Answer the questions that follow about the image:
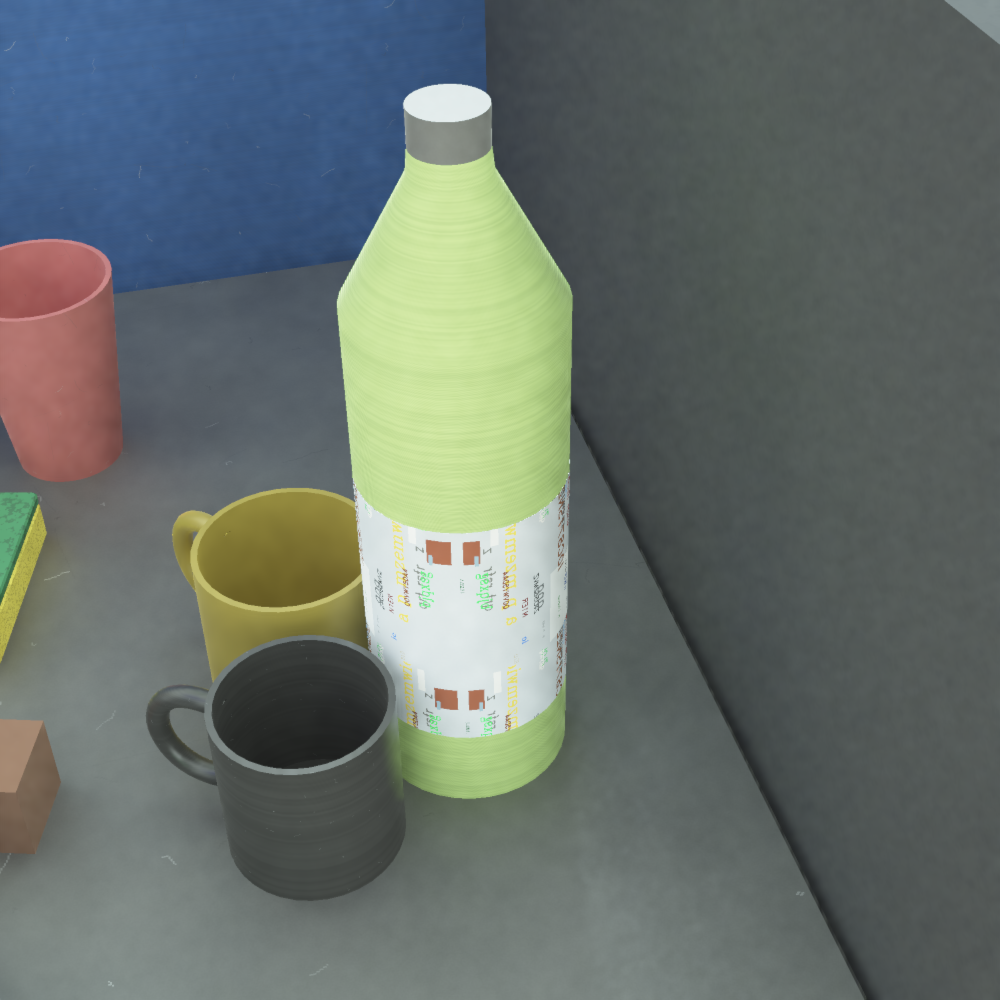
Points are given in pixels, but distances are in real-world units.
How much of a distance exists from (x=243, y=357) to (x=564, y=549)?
1.286 feet

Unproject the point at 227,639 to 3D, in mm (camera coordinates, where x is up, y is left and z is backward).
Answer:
(-62, 121, -695)

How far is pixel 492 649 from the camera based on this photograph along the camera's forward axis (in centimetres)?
64.3

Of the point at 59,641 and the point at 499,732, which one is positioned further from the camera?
the point at 59,641

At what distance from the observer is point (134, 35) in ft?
3.102

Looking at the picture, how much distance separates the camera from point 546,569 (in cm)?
63.5

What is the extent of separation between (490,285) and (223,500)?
357 millimetres

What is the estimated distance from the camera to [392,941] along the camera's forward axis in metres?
0.642

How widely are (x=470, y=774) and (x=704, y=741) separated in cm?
11.3

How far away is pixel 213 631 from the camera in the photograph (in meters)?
0.701

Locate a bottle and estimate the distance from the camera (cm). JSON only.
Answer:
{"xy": [462, 457], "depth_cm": 57.8}

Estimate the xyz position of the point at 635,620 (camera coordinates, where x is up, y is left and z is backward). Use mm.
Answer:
(-60, -68, -787)

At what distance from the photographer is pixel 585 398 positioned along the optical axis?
91.0 centimetres

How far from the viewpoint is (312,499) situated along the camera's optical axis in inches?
29.11

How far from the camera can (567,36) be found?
0.819 m

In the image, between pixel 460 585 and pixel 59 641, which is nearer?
pixel 460 585

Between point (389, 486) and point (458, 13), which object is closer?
point (389, 486)

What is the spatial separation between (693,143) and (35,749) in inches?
15.02
